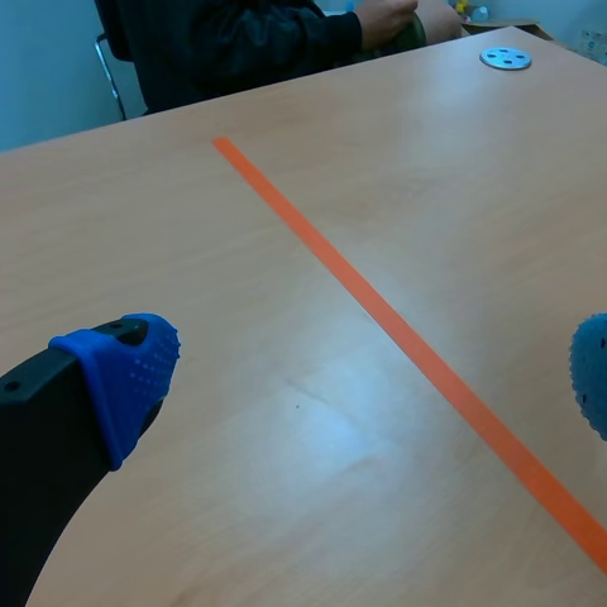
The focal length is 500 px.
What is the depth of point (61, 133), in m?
0.995
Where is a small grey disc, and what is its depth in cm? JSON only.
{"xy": [503, 57], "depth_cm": 69.1}
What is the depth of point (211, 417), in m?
0.325
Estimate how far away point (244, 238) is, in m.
0.439
